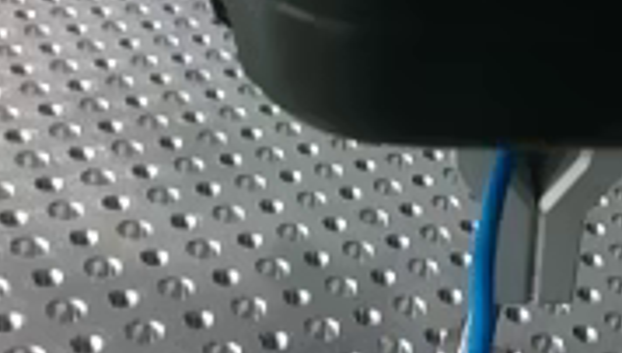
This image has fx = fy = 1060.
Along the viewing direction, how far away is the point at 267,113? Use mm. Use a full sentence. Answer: Seen from the camera, the point at 267,113 lies at a depth of 380 millimetres.
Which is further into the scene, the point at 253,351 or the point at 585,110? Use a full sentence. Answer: For the point at 253,351 versus the point at 585,110, the deeper object is the point at 253,351.
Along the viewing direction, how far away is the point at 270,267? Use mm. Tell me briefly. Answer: The point at 270,267 is at a depth of 303 millimetres.
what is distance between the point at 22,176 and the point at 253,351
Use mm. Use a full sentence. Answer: The 3D distance between the point at 22,176 and the point at 253,351 comes to 97 millimetres.
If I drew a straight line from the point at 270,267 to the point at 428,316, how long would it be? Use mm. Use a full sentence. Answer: The estimated distance from the point at 428,316 to the point at 270,267 is 47 millimetres.
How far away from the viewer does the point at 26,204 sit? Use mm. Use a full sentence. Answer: The estimated depth of the point at 26,204 from the camera is 309 millimetres.
